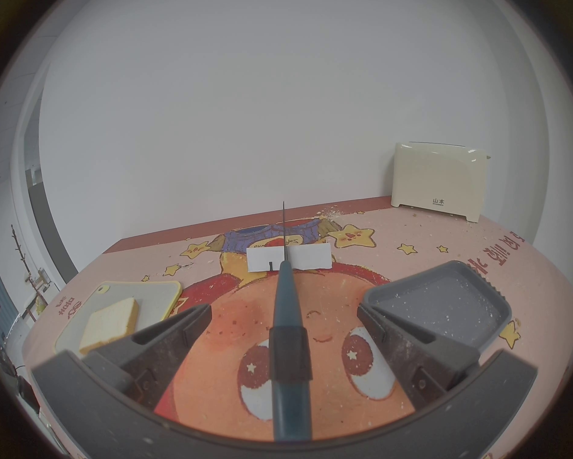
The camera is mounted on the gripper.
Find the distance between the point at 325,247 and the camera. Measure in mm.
about 200 mm
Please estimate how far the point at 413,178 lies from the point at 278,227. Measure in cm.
about 33.7 cm
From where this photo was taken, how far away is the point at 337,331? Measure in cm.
about 12.4 cm
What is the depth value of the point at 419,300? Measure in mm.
about 125 mm
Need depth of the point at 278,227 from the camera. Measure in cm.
about 34.0 cm
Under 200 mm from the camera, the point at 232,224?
no
